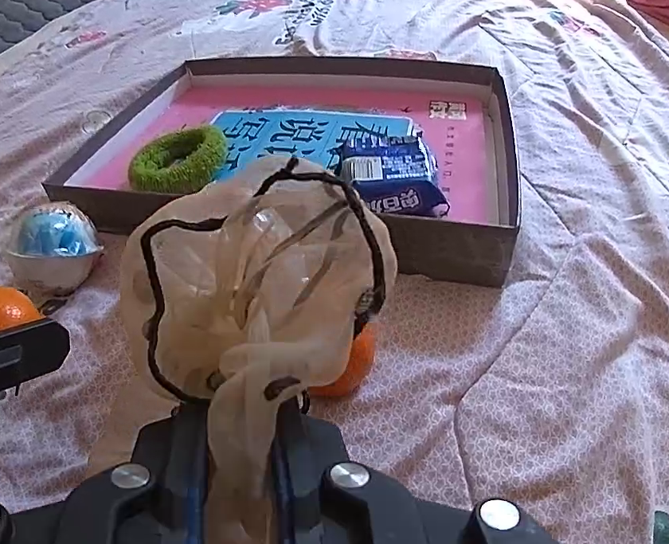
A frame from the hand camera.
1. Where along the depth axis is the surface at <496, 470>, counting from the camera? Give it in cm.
The camera is 17.4 cm from the surface at <496, 470>.
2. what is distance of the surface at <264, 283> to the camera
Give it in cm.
It's roughly 9.6 cm from the lens.
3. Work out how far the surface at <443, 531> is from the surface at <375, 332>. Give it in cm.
About 15.5 cm, straight-line.
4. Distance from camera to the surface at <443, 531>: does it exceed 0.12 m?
no
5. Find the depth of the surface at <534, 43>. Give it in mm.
About 490 mm from the camera.
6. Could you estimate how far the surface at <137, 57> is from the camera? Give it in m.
About 0.528 m from the camera.
